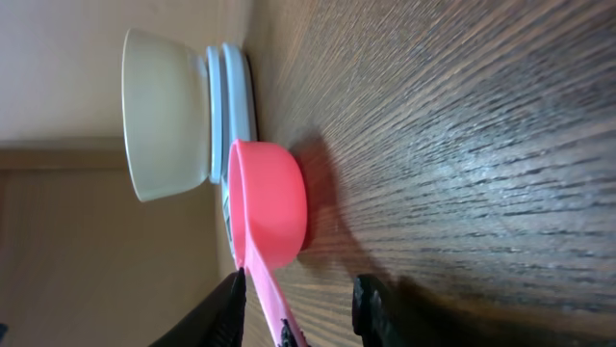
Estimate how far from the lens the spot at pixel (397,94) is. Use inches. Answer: About 3 inches
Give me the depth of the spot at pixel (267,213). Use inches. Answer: About 6 inches
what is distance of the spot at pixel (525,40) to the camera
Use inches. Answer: About 2 inches
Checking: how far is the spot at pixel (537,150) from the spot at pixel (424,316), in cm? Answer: About 5 centimeters
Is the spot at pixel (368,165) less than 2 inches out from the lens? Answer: Nope
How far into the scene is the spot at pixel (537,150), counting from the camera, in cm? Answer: About 5 centimeters
